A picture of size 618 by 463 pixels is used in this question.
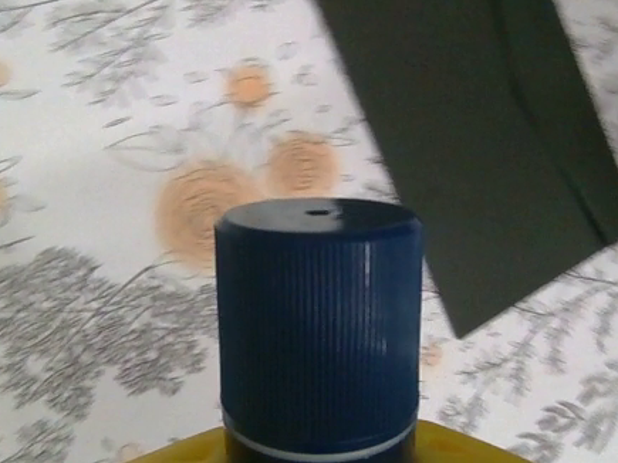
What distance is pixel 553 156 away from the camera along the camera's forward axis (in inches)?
10.52

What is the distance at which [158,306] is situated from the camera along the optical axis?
0.20 meters

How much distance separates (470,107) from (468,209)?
4.7 centimetres

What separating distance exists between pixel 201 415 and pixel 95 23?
0.15 meters

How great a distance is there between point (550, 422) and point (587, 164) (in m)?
0.13

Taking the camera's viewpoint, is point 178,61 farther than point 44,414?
Yes

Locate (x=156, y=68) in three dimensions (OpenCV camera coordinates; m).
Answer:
(-0.057, -0.061, 0.209)

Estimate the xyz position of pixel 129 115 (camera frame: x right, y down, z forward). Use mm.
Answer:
(-66, -42, 205)

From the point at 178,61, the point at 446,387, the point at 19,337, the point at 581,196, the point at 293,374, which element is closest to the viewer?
the point at 293,374

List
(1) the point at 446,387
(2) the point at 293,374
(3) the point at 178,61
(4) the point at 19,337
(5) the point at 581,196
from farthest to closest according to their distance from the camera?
(5) the point at 581,196, (1) the point at 446,387, (3) the point at 178,61, (4) the point at 19,337, (2) the point at 293,374

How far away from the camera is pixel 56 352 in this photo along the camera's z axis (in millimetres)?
190

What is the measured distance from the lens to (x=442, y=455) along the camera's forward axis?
0.08 m

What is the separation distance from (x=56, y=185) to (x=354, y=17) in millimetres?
138

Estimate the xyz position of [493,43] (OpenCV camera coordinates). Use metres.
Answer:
(0.086, -0.087, 0.260)

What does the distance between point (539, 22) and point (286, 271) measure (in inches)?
10.39

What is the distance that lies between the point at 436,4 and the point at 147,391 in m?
0.20

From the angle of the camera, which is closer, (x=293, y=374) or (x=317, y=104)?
(x=293, y=374)

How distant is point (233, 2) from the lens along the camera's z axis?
0.725 feet

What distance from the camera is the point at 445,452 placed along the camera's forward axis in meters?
0.08

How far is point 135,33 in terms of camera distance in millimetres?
207

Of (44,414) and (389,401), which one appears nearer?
(389,401)

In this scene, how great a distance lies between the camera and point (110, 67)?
0.668 ft

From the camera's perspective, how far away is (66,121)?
7.76 inches
